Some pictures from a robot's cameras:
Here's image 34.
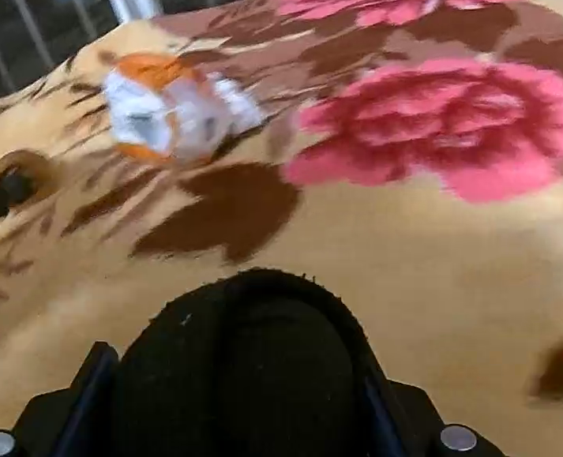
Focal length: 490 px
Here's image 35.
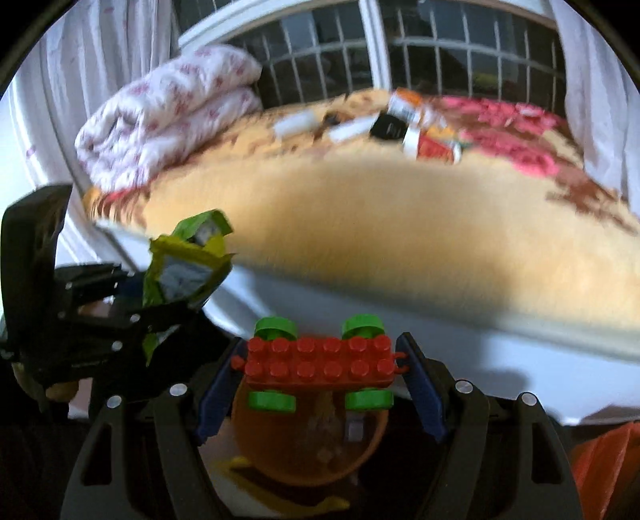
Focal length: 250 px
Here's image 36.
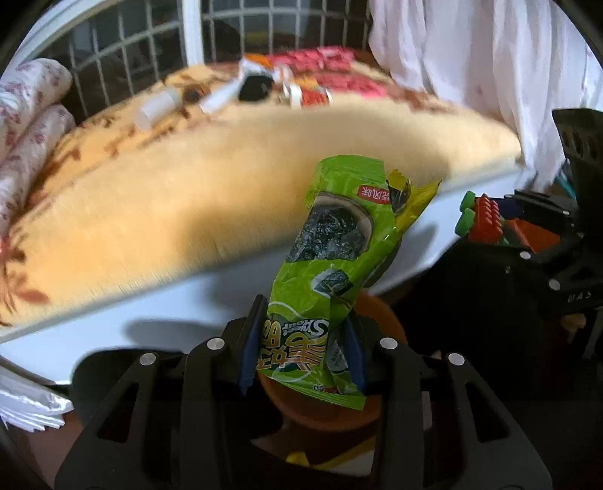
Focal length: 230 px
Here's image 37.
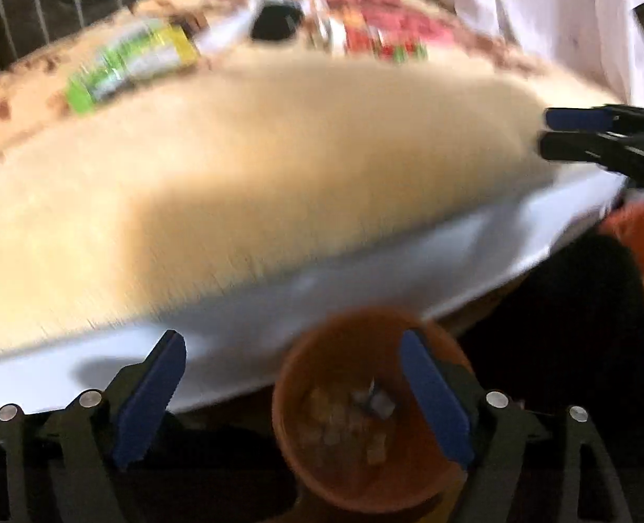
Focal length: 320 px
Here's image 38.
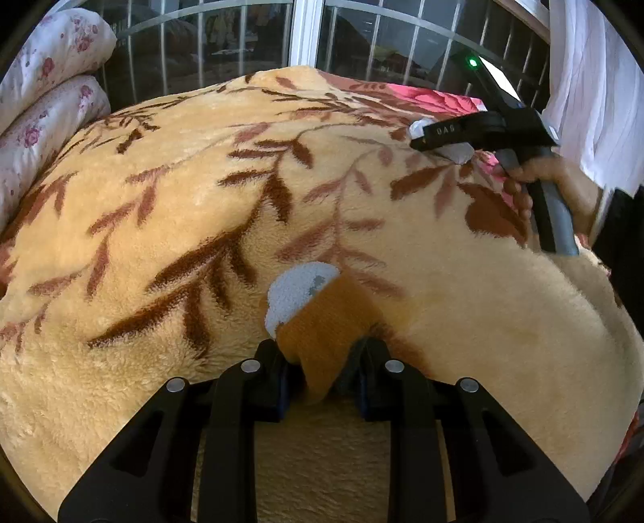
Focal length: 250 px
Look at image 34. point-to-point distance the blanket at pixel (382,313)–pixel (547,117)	185 mm
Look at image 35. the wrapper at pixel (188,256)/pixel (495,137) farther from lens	pixel (495,137)
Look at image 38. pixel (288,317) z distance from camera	83 mm
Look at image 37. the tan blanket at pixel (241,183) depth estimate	153 mm
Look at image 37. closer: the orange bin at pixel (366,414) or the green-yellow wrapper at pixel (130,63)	the green-yellow wrapper
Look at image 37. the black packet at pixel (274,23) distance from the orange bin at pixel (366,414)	593 mm
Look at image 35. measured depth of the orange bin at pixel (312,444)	456 mm
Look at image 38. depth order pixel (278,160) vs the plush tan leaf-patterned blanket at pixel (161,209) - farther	pixel (278,160)
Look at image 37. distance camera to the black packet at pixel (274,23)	296 mm
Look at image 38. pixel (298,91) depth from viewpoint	339 mm
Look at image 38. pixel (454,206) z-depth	198 mm
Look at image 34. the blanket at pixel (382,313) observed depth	198 mm
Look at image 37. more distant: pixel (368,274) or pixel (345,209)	pixel (368,274)
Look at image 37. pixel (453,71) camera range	273 mm
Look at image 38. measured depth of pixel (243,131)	222 mm
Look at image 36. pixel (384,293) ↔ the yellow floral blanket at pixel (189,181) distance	567 mm
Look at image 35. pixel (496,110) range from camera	431 mm
